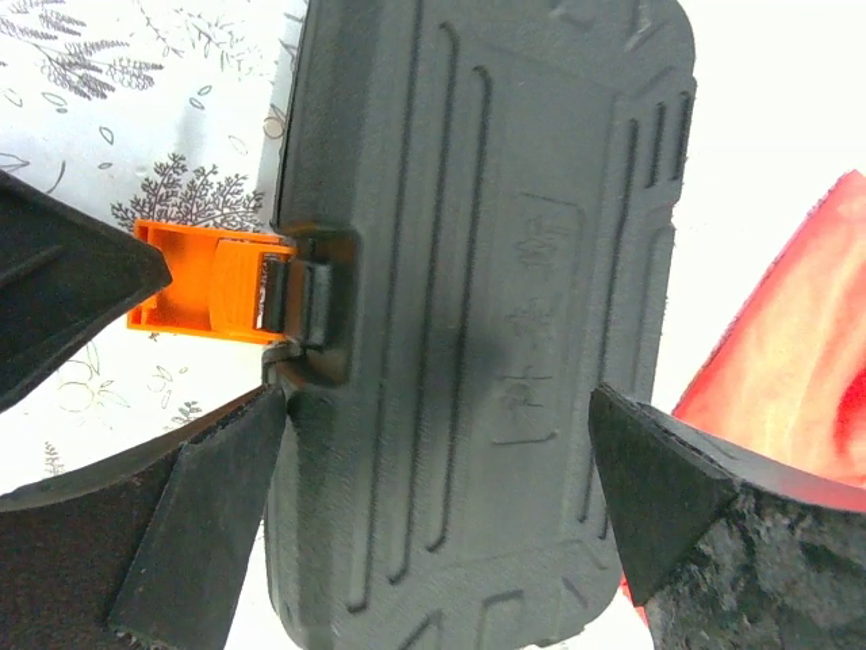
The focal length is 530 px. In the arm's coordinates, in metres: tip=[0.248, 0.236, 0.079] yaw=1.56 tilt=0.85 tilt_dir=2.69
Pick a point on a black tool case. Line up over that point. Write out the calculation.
Black tool case: pixel (485, 149)
Where the gripper would land: (425, 392)
Offset right in the picture ≈ 0.019 m
Offset up in the picture ≈ 0.070 m
Picture right, in the arm's axes = (cos(yaw), sin(yaw)) = (cos(1.56), sin(1.56)) = (0.011, 1.000)
Picture up, in the arm's axes = (-sin(yaw), cos(yaw)) = (-1.000, 0.011)
Move = offset right * picture right + offset up * picture up = 0.019 * (0.011, 1.000) + 0.070 * (-1.000, 0.011) = (-0.070, 0.020) m
Goal = tip + move = (0.248, 0.236) + (-0.070, 0.020) = (0.178, 0.256) m
Length of the move = sqrt((-0.070)^2 + 0.020^2) = 0.073 m
Already lined up (within 0.02 m)? 0.073 >= 0.02, so no
